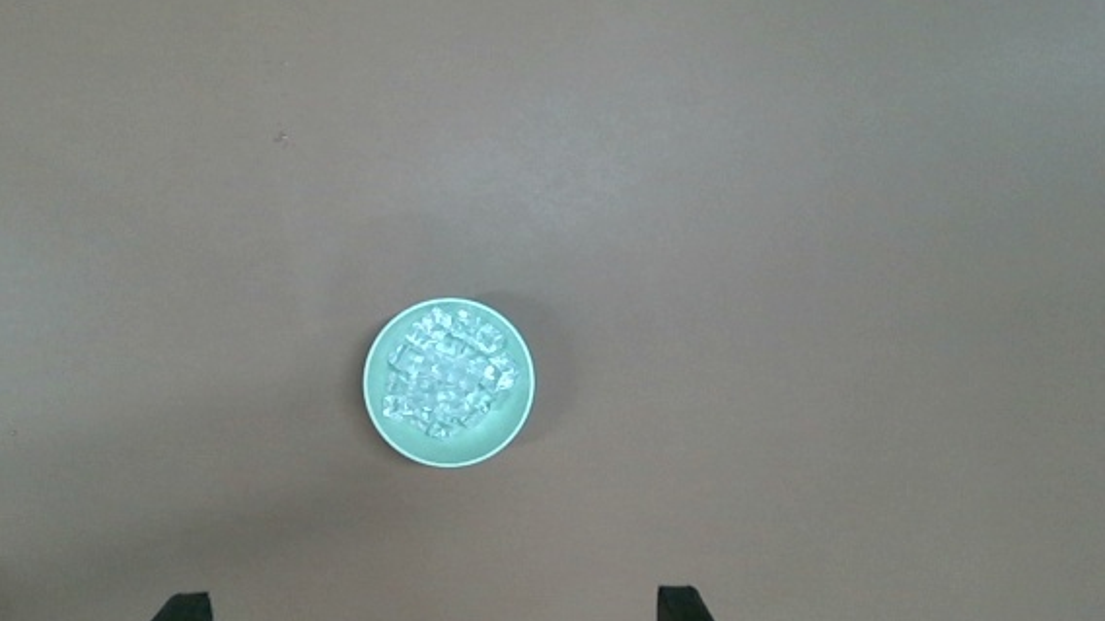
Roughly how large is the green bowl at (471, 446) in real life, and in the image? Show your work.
Real size ≈ 13.4 cm
Edges: (364, 382), (534, 382)
Apparent size = 534 − 364 = 170 px
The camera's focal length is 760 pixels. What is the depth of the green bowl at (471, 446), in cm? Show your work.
Distance from the camera = focal length × real size ÷ apparent size = 760 × 13.4 ÷ 170 = 59.9 cm
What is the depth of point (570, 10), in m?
0.623
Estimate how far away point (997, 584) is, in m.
0.688
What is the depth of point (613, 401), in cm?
65.2
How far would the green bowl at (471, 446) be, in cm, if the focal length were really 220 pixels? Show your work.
Distance from the camera = focal length × real size ÷ apparent size = 220 × 13.4 ÷ 170 = 17.3 cm
